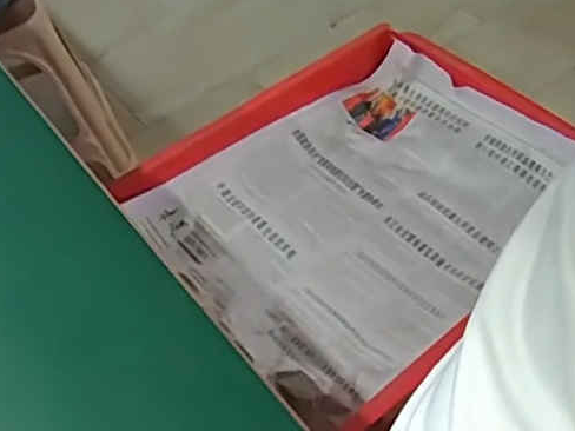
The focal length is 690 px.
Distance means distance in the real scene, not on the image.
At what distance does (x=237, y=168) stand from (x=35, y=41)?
747 mm

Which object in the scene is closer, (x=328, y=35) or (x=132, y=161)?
(x=132, y=161)

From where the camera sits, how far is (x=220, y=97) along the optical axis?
187.4 cm

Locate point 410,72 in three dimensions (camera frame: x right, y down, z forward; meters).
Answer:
(0.163, -0.189, 0.901)

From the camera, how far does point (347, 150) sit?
34.41 inches

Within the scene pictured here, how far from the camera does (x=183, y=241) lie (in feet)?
2.653

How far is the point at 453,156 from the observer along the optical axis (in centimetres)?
83.5

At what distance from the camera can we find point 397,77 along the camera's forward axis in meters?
0.912

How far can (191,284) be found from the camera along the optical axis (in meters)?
0.764

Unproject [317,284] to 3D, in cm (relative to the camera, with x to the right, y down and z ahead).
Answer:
(3.4, 7.5, 75.5)

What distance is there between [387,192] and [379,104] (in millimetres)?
146

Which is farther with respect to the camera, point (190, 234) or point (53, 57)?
point (53, 57)

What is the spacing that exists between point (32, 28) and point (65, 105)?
0.158 m

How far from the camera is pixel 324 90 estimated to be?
928 millimetres

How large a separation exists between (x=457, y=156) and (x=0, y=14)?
986 millimetres

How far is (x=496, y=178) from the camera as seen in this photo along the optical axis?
0.801 metres

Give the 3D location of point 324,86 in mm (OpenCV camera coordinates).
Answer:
(51, -171, 919)

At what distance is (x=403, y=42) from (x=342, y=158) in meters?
0.175

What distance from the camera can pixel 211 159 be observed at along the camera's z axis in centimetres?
87.0

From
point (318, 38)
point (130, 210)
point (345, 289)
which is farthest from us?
point (318, 38)

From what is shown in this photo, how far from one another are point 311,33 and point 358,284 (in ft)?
4.124

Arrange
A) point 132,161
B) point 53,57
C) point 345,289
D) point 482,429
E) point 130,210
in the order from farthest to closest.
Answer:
point 132,161 > point 53,57 > point 130,210 > point 345,289 > point 482,429

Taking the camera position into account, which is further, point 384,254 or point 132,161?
point 132,161
